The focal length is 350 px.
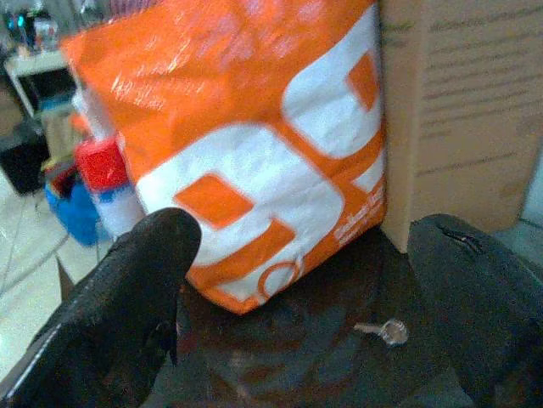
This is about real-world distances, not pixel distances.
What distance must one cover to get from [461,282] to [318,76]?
0.938 feet

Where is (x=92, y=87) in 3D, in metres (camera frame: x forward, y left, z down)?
(0.306, 0.163, -0.104)

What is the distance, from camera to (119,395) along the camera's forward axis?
0.063 metres

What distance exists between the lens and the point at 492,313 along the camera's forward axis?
0.066 meters

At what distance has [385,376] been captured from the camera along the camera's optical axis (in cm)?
34.3

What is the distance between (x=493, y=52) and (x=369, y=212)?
22.1 centimetres

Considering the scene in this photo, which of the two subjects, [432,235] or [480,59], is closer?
[432,235]

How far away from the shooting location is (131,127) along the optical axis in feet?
1.042

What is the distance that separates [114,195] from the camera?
1.398 ft

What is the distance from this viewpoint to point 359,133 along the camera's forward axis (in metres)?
0.384

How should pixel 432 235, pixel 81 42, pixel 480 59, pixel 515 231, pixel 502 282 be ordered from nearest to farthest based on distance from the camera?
pixel 502 282 < pixel 432 235 < pixel 81 42 < pixel 480 59 < pixel 515 231

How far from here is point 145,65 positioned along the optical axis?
290 millimetres

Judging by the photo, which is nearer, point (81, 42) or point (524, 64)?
point (81, 42)

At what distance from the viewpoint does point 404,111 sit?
0.384 m

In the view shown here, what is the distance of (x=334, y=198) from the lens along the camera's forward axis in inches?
16.01

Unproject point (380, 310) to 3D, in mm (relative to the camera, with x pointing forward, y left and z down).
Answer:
(409, -125, 124)

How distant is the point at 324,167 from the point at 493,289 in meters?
0.317

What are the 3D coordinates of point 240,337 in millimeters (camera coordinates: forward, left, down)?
(404, 40, 154)

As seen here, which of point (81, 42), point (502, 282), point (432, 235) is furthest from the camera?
point (81, 42)

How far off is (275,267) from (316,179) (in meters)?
0.112

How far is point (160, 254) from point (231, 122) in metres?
0.253

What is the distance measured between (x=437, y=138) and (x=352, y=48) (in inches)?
5.51

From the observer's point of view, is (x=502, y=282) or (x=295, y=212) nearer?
(x=502, y=282)
